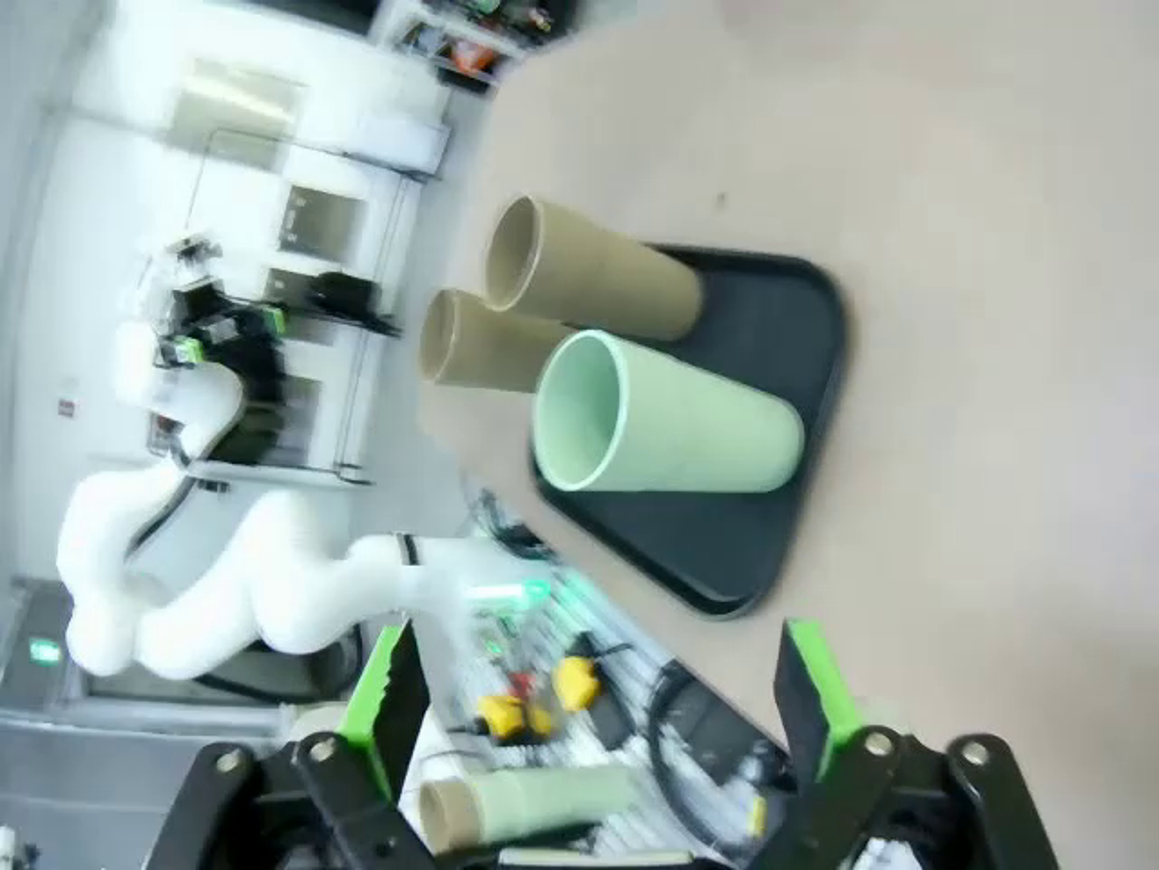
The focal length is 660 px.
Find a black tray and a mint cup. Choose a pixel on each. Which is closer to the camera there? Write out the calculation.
Black tray: at (770, 330), depth ≈ 44.8 cm
Mint cup: at (629, 417), depth ≈ 31.9 cm
Depths: 31.9 < 44.8
Closer to the camera: mint cup
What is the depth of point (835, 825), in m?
0.076
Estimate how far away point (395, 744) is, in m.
0.114
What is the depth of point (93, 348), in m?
3.254
